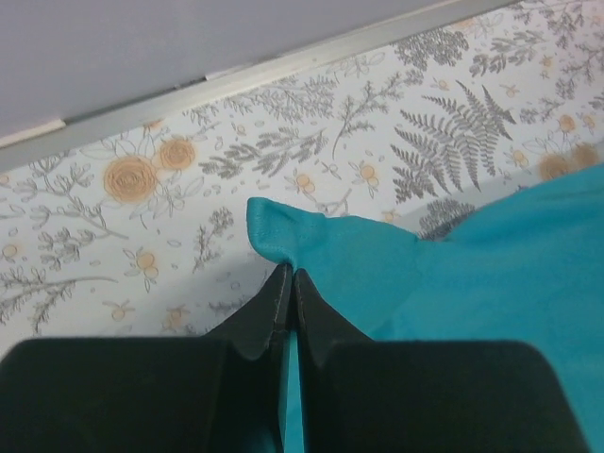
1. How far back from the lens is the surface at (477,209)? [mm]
331 millimeters
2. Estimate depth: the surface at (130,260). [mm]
274 millimeters
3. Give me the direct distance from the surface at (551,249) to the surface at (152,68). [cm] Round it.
33 centimeters
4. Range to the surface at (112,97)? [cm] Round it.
30 centimeters
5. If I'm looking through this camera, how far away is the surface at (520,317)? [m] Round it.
0.26 meters
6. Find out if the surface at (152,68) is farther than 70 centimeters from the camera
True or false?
False
